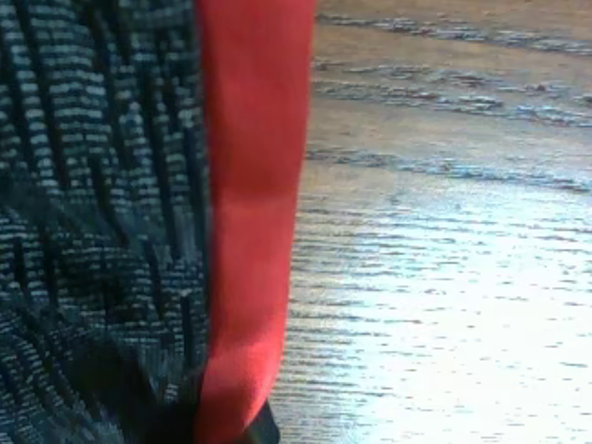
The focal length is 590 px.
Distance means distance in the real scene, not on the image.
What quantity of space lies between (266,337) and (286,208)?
0.079ft

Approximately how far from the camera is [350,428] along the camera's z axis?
0.393ft

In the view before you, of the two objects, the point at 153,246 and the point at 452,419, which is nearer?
the point at 153,246

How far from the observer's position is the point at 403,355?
114 millimetres

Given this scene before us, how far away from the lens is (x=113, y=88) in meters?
0.086

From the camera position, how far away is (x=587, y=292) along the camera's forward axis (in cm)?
11.2

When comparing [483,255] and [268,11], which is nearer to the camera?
[268,11]

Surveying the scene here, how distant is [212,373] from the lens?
3.99 inches

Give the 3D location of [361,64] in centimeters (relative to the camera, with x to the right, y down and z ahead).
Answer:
(0.9, -2.4, 9.1)

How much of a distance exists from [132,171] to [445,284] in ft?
0.188

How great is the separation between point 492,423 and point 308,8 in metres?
0.086

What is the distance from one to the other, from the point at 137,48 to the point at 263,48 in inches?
0.73

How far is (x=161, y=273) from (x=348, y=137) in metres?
0.038

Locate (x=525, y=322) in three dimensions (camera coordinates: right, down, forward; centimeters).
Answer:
(4.0, 1.8, 11.3)

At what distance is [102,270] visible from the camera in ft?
0.319

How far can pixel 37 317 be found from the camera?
0.328 ft

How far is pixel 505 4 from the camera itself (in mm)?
90

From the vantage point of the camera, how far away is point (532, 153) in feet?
0.329

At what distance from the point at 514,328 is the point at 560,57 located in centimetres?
4.8

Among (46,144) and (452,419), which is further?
(452,419)

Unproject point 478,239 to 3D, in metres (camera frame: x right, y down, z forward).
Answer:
(0.030, 0.003, 0.105)
